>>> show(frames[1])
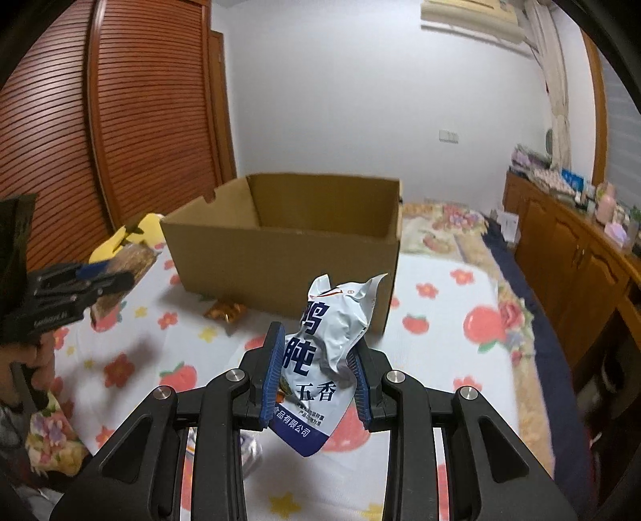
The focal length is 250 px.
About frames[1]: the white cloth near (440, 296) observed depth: 31.1 cm
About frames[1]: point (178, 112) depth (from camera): 85.2 cm
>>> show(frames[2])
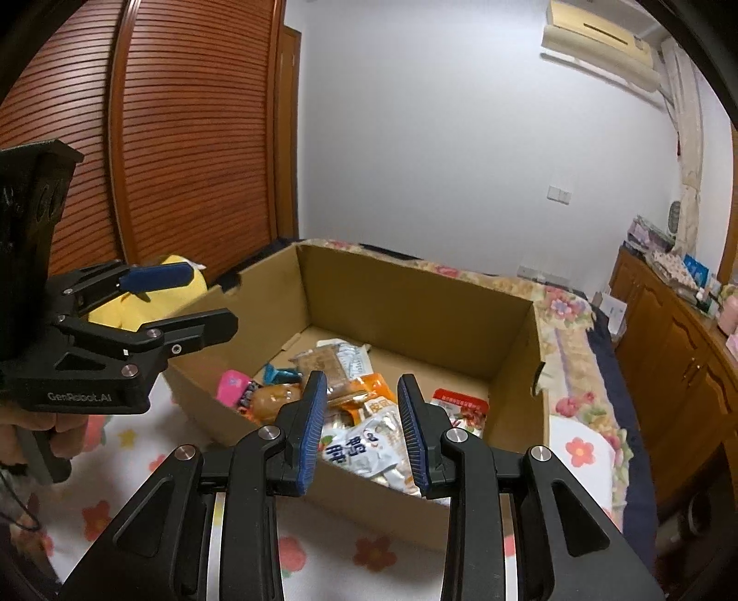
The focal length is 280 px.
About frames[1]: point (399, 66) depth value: 135.5 cm
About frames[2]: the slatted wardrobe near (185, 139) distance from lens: 65.2 cm
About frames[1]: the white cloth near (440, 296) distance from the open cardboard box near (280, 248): 23.0 cm
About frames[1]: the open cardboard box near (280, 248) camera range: 23.8 cm
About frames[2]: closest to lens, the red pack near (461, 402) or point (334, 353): The red pack near (461, 402)
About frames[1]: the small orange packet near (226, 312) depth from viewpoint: 28.2 cm
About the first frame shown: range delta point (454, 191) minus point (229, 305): 150.0 cm
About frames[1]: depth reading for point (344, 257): 22.1 cm
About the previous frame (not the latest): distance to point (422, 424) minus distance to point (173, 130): -80.4 cm
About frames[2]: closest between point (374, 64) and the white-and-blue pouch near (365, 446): The white-and-blue pouch near (365, 446)
